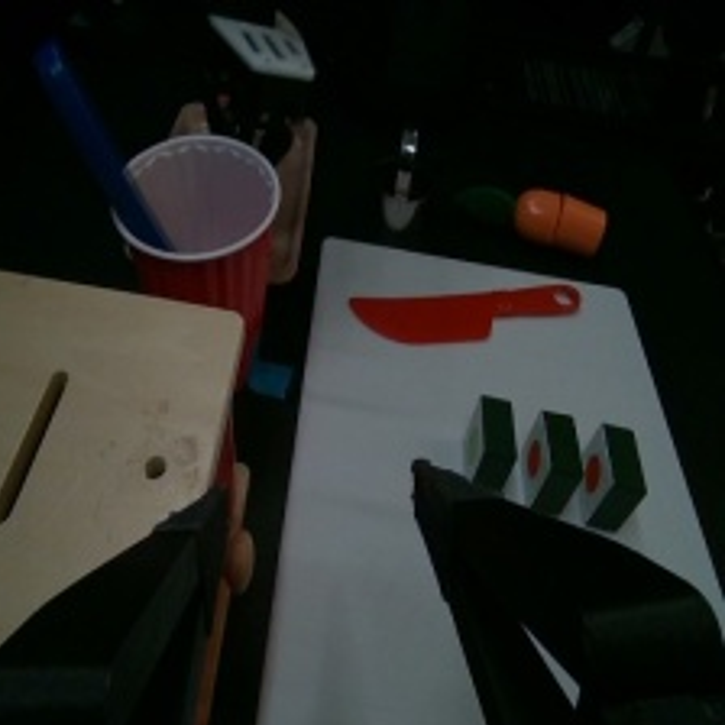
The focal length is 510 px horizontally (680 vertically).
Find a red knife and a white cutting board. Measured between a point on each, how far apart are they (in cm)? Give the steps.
Red knife: pixel (448, 318), depth ≈ 40.8 cm
White cutting board: pixel (370, 694), depth ≈ 26.8 cm
Difference across the image ≈ 18.7 cm
Depth difference = 40.8 - 26.8 = 14.0 cm
Total distance = √(difference across the image² + depth difference²) = √(18.7² + 14.0²) = 23.4 cm
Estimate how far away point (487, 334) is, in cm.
40.3
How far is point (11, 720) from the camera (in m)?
0.07
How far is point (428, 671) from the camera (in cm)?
27.6
